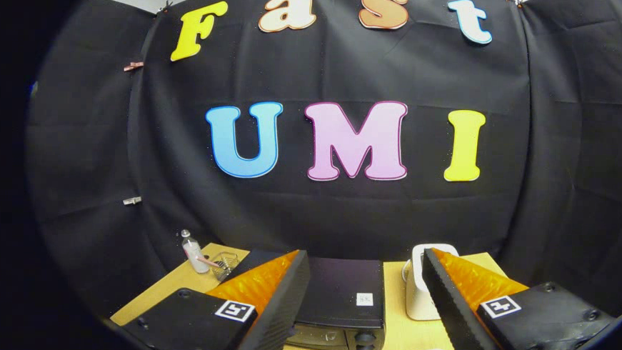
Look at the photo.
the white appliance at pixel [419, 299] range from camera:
41.2 cm
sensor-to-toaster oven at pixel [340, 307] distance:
33.5 cm
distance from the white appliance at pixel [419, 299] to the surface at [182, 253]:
107.9 cm
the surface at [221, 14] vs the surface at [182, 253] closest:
the surface at [221, 14]
